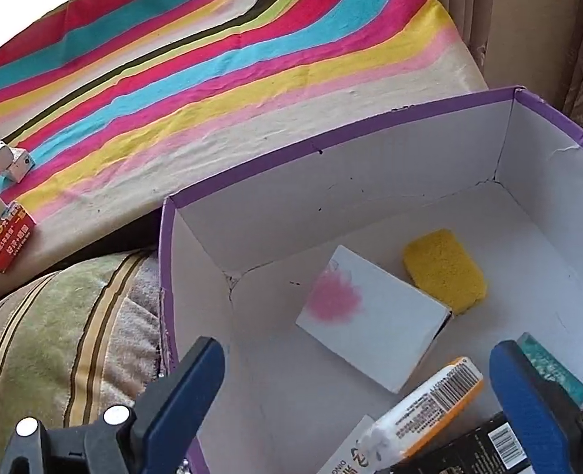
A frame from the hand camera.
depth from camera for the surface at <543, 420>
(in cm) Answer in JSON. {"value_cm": 6.1}
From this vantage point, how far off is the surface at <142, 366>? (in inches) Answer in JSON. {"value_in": 6.7}
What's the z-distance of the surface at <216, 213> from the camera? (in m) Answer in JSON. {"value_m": 0.260}
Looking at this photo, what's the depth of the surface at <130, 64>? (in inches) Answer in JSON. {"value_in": 18.8}
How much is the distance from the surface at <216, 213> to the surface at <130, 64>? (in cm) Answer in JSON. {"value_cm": 38.5}
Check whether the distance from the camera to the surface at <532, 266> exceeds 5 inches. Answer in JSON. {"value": true}
